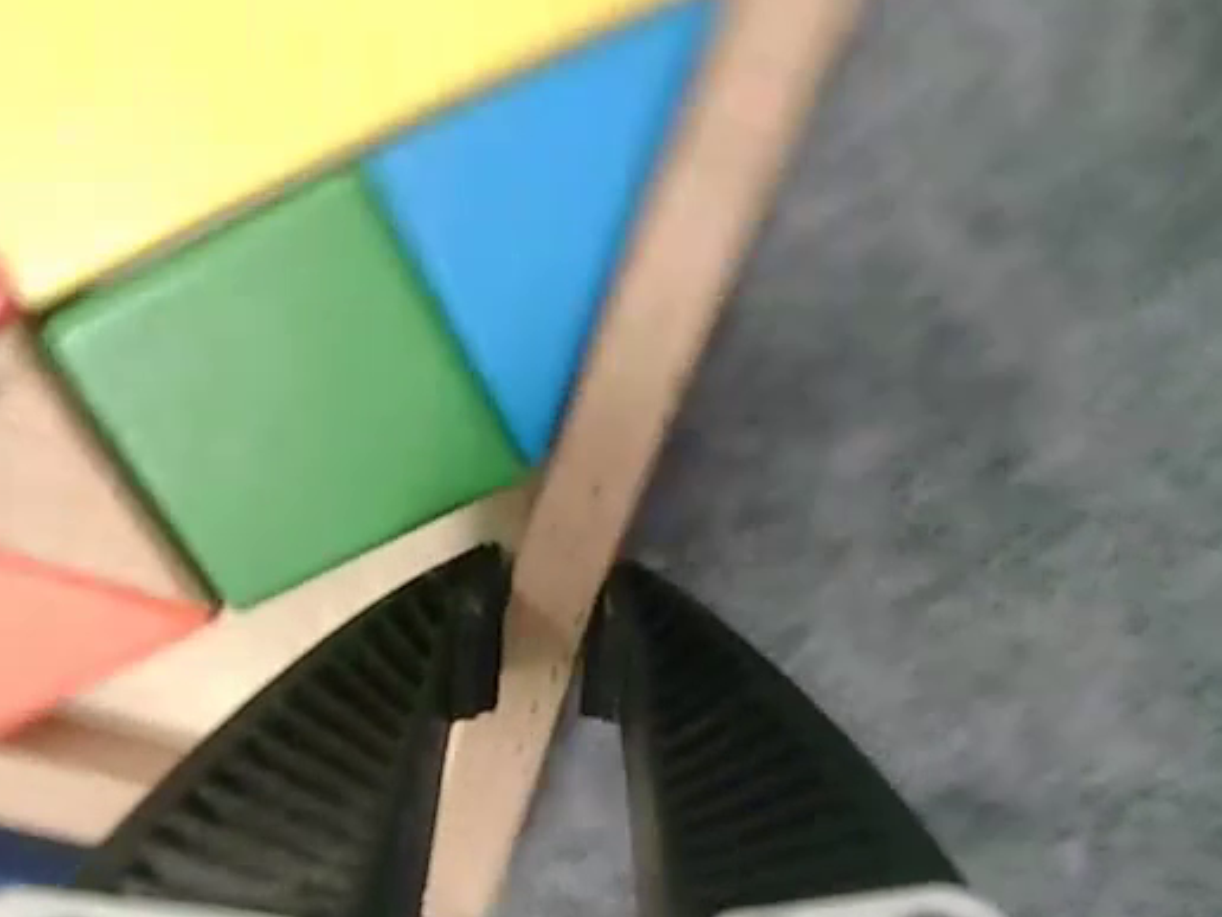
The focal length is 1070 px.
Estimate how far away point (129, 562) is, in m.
0.12
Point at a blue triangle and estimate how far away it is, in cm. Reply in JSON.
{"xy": [510, 195], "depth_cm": 11.2}
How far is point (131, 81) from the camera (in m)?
0.11
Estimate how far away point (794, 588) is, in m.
0.13
